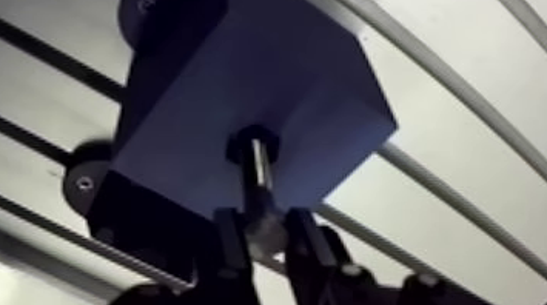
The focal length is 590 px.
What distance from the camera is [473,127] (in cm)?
29.8

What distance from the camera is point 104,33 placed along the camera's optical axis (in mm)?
248

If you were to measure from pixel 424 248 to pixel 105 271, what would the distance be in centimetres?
19.5

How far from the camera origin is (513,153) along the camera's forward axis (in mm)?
311

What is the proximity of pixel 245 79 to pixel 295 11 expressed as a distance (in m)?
0.047

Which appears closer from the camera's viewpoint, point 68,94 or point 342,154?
point 342,154

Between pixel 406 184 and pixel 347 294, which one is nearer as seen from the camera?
pixel 347 294

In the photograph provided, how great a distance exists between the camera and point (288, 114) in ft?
0.656

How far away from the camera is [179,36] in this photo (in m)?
0.207

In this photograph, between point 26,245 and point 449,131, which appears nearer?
point 449,131

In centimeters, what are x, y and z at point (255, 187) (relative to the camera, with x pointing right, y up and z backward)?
(-0.6, -1.1, -18.7)

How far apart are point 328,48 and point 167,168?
0.242ft

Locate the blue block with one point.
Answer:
[248, 79]

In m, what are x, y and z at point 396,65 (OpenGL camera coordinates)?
(0.058, 0.040, -0.272)

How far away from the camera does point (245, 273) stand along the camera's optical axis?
13.8cm

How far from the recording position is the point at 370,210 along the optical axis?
327 millimetres

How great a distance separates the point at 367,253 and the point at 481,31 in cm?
15.1

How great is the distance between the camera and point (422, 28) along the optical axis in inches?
10.27
